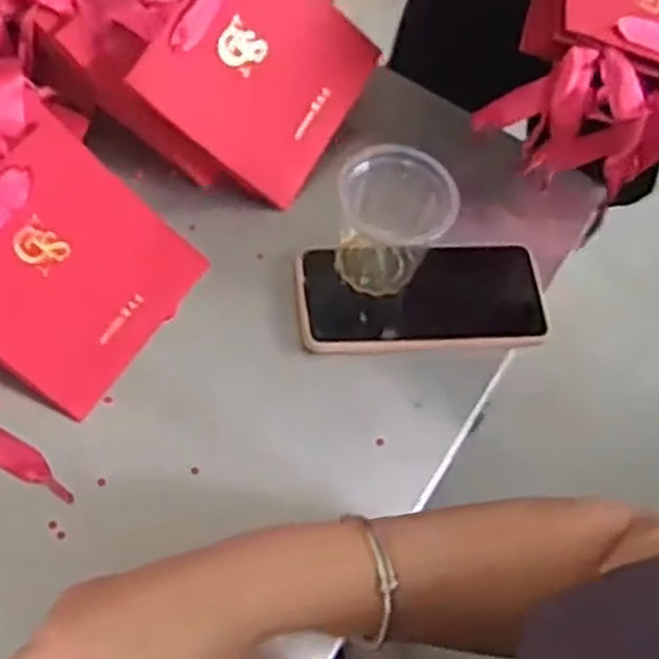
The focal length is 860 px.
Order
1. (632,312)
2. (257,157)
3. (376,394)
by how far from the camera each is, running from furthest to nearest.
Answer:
(632,312) > (257,157) > (376,394)

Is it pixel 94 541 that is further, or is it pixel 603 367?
pixel 603 367

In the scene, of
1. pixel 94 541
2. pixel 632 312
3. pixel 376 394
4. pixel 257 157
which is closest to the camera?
pixel 94 541

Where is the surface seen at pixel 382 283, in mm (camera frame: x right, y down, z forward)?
(34, -30, 567)

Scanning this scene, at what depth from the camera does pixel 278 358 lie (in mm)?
535

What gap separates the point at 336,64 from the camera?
2.026 ft

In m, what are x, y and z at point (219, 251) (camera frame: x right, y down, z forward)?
(-0.076, -0.053, 0.590)

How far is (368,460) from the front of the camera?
52.6 cm

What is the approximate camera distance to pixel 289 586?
362mm

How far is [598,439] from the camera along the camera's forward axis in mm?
1777

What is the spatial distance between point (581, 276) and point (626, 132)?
1.18m

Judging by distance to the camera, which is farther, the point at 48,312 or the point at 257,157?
the point at 257,157

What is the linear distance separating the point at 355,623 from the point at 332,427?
176 mm

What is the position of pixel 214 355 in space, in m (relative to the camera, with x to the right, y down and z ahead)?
(-0.073, 0.017, 0.538)

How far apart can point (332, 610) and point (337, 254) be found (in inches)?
10.58

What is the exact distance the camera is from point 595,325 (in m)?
1.75

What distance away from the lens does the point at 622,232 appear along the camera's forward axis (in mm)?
1697

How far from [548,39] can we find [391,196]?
134 millimetres

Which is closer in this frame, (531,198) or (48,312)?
(48,312)

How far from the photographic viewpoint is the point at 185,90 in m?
0.57

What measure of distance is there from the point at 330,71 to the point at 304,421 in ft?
0.84

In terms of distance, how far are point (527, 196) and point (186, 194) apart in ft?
0.82

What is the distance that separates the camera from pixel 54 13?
1.845ft
